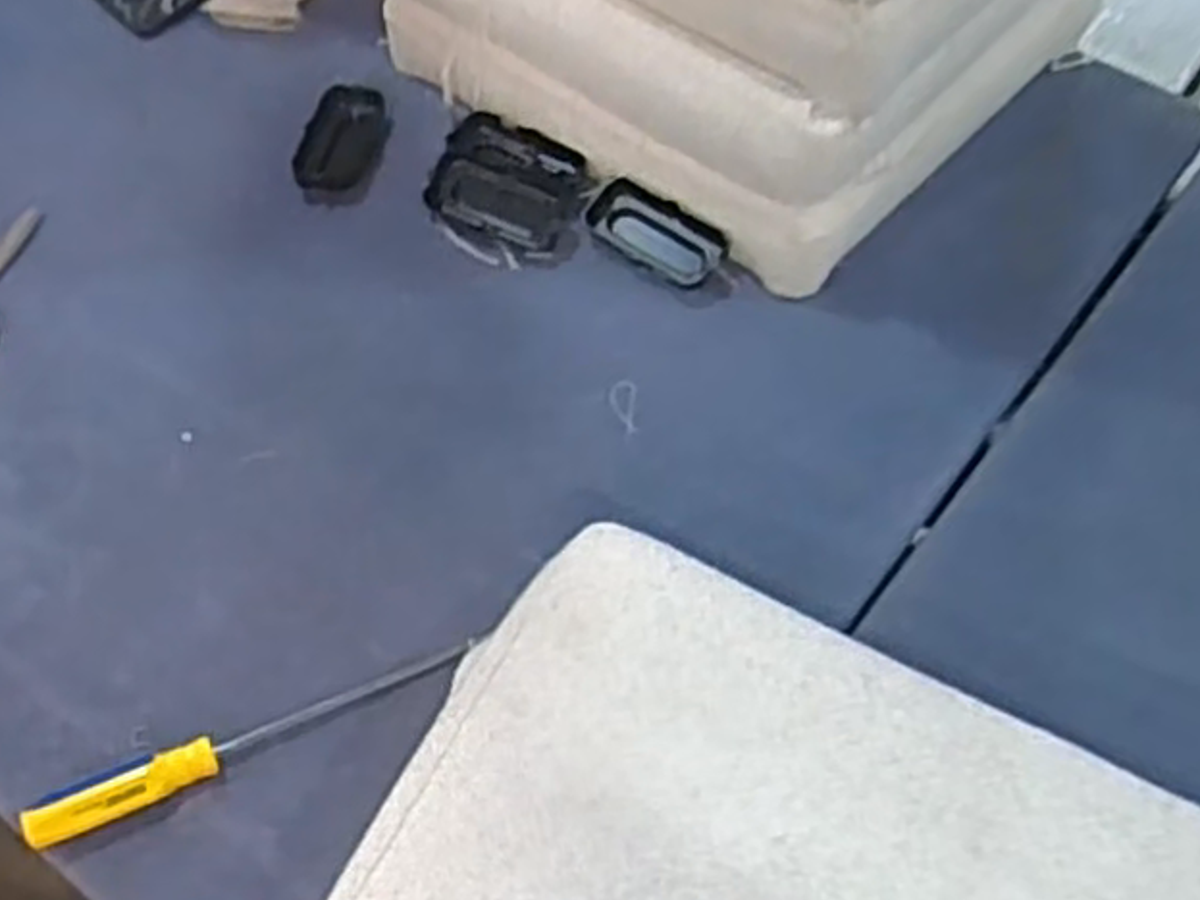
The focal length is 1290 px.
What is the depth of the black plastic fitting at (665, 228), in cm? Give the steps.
Opposite edges: (594, 199), (719, 273)
Actual size ≈ 11.1 cm
Size in the image = √((719 − 594)² + (273 − 199)²) = 145 px
Depth = focal length × actual size ÷ size in the image = 1290 × 11.1 ÷ 145 = 98.8 cm
